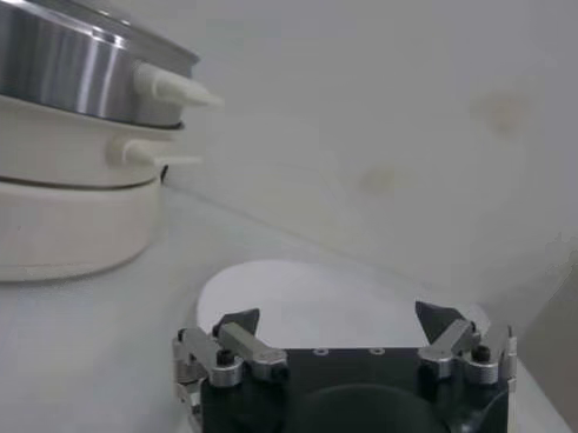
Input: Which is at a greater distance from the camera, the spot at (485, 306) or the spot at (260, 253)? Use a full sentence.
Output: Of the spot at (485, 306) and the spot at (260, 253), the more distant from the viewpoint is the spot at (485, 306).
Input: From this vantage point, how far off is the spot at (33, 292)? Use a full sentence.
Output: Looking through the camera, the spot at (33, 292) is about 332mm away.
Input: How far does the spot at (287, 179) lie from the point of view of this shot? Use a full sentence.
Output: From the lens, the spot at (287, 179) is about 681mm away.
Input: Please compute the straight-line distance between the spot at (513, 179) and the spot at (485, 306). Use a full sentence.
Output: The real-world distance between the spot at (513, 179) and the spot at (485, 306) is approximately 233mm.
Input: Estimate depth: the spot at (546, 268). Use a full sentence.
Output: The camera depth at the spot at (546, 268) is 644mm.
Input: how far away is the spot at (513, 179) from the camera in this shot
Use a full sentence.
Output: From the look of it, the spot at (513, 179) is 624mm from the camera.
Input: Guess how far the spot at (390, 188) is from the lens. Use a full sentence.
Output: The camera is separated from the spot at (390, 188) by 657mm.
